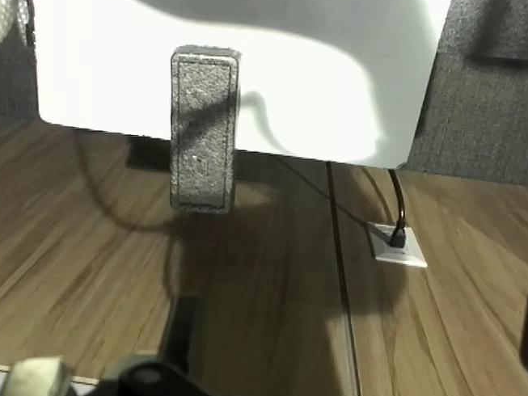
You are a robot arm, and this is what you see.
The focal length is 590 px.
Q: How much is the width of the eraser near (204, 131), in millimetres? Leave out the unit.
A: 47
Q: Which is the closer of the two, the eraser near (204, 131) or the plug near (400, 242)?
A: eraser
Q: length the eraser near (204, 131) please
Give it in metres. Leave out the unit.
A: 0.124
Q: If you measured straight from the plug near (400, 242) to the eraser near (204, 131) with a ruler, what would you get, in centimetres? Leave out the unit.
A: 59.0
